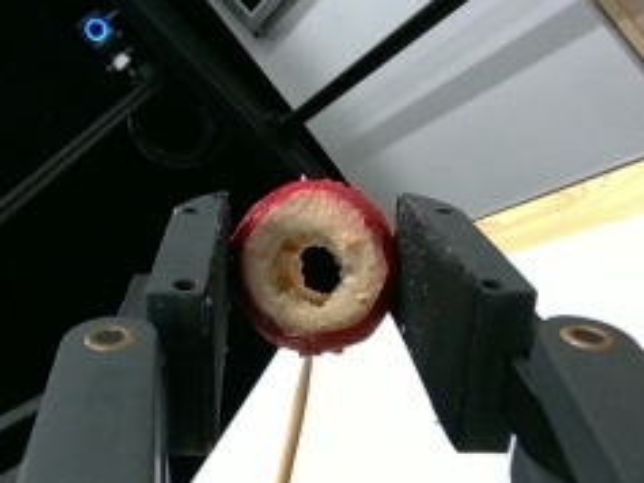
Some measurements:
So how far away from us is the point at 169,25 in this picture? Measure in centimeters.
roughly 144.1 cm
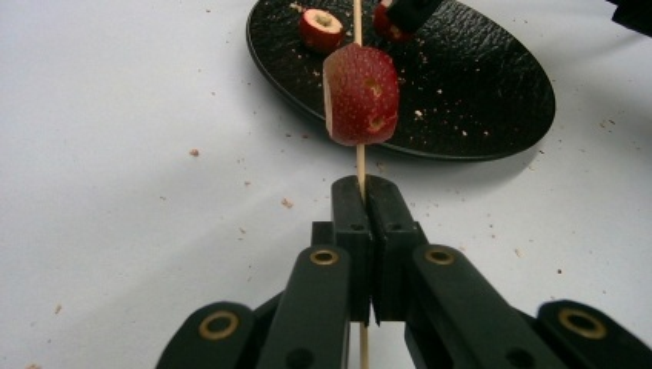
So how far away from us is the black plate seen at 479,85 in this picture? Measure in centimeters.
roughly 23.4 cm
